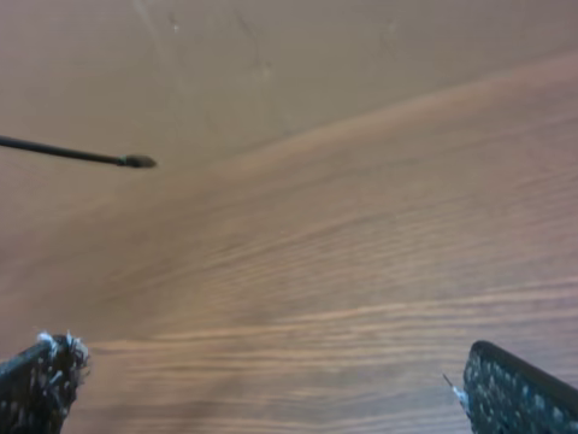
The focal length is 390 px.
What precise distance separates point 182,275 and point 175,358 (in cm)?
11.9

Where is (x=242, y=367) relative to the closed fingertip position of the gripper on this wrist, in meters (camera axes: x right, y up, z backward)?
(-0.036, -0.091, -0.231)

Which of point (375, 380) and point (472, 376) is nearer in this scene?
point (472, 376)

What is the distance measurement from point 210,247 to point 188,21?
33.7 cm

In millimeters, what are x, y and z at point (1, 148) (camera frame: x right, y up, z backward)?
(-569, 135, -751)

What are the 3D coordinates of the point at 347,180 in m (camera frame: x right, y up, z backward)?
(0.071, 0.045, -0.480)

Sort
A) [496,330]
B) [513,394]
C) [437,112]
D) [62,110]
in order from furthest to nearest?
1. [62,110]
2. [437,112]
3. [496,330]
4. [513,394]

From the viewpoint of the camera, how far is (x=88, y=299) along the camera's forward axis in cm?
50.0

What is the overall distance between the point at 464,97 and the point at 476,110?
0.046m

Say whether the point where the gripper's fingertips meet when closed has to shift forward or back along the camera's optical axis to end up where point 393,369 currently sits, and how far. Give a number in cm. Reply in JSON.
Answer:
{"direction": "forward", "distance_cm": 18.1}

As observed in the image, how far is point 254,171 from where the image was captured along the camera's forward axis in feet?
1.954

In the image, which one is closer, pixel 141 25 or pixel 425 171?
pixel 425 171

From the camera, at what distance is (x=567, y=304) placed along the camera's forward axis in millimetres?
265

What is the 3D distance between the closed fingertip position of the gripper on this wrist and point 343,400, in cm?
20.4

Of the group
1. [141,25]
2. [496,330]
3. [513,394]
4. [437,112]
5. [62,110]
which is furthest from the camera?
[62,110]

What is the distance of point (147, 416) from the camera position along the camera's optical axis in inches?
12.74

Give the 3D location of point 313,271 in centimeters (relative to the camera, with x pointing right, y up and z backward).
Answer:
(2.4, -5.3, -38.1)

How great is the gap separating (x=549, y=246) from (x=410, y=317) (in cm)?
12.0

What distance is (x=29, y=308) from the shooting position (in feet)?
1.777

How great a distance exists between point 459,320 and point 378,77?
402 mm

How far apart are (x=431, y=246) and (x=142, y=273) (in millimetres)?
351

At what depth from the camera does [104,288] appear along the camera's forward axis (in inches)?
19.79

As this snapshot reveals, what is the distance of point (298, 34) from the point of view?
553 mm

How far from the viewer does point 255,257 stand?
1.420 feet

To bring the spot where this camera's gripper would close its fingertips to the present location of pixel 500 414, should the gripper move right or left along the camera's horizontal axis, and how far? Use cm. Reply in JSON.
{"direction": "right", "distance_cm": 4.8}

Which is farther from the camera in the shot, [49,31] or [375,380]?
[49,31]

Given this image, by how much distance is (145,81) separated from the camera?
626 millimetres
